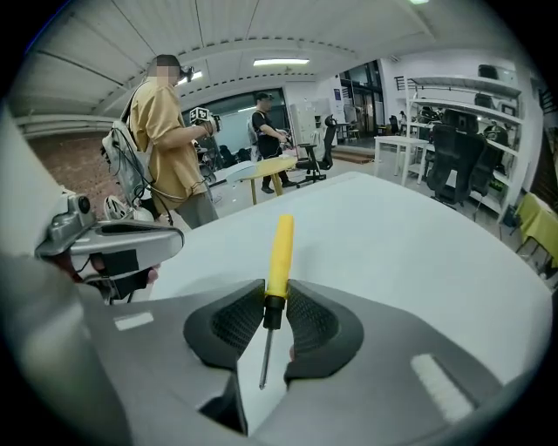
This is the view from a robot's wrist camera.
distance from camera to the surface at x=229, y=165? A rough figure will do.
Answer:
Approx. 4.0 m
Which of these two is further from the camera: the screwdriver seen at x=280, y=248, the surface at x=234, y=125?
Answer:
The surface at x=234, y=125
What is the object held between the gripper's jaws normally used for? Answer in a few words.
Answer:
Turning screws
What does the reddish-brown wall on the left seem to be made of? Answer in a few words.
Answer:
Brick
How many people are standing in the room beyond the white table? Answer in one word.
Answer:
Two
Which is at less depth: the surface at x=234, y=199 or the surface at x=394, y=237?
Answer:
The surface at x=394, y=237
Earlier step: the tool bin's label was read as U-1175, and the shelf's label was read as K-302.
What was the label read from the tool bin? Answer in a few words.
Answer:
U-1175
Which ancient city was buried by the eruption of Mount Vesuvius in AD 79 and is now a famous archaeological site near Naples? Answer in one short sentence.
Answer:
The city was Pompeii.
